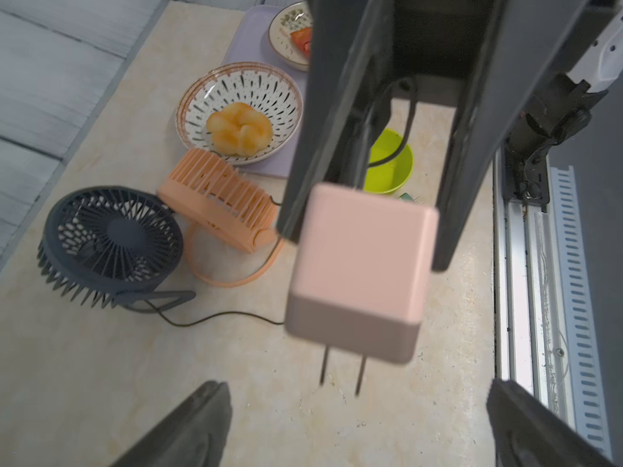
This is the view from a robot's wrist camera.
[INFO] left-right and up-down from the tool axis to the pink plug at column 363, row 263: Right: 0.1 inches and up: 1.8 inches
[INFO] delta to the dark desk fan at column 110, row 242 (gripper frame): Left: 10.4 inches, down: 2.9 inches and forward: 8.4 inches
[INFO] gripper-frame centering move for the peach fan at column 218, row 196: Left: 5.5 inches and down: 1.1 inches
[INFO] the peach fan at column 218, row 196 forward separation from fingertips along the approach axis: 8.9 inches
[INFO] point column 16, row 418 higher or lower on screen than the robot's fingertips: Lower
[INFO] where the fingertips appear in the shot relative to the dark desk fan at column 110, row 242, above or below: Below
